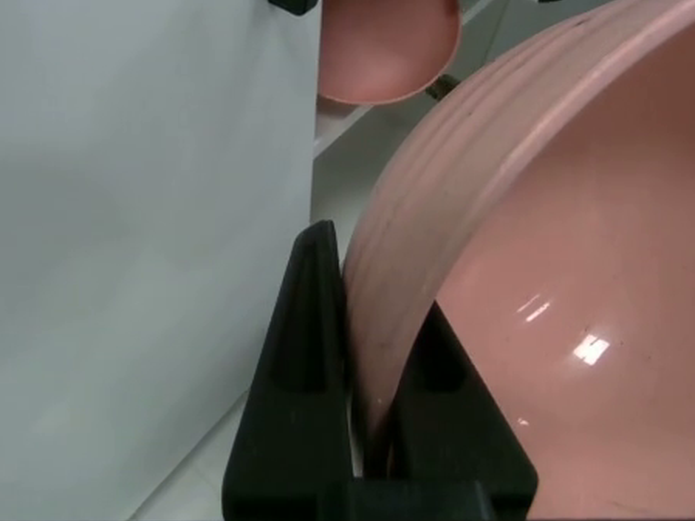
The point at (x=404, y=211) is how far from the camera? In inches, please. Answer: 3.3
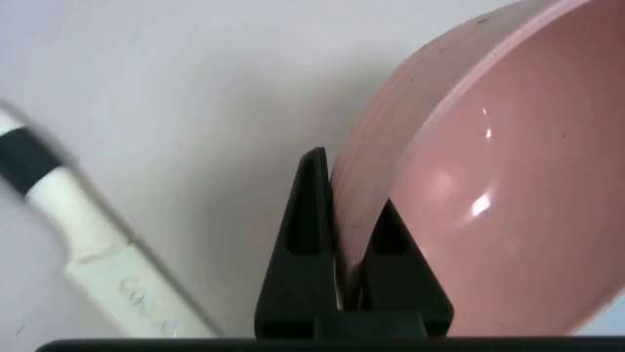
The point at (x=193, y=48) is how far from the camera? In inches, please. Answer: 8.3
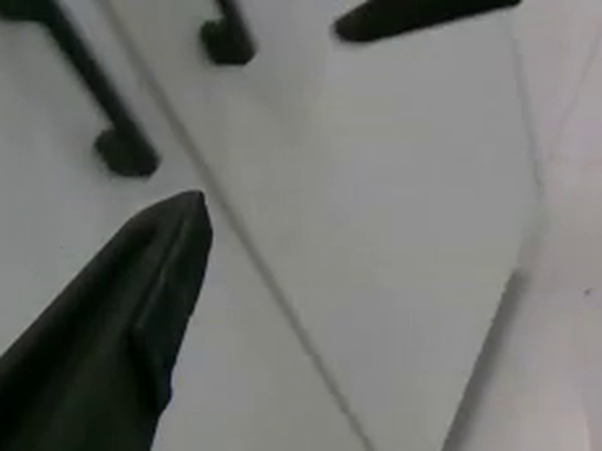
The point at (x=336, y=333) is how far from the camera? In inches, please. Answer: 22.5
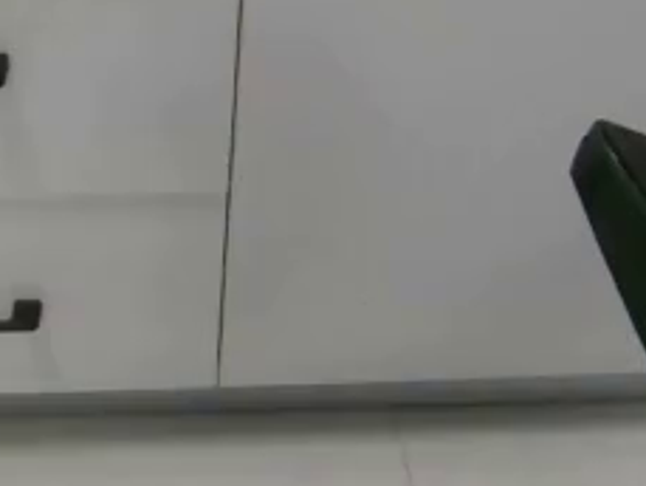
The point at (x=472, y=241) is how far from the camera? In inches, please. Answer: 26.7
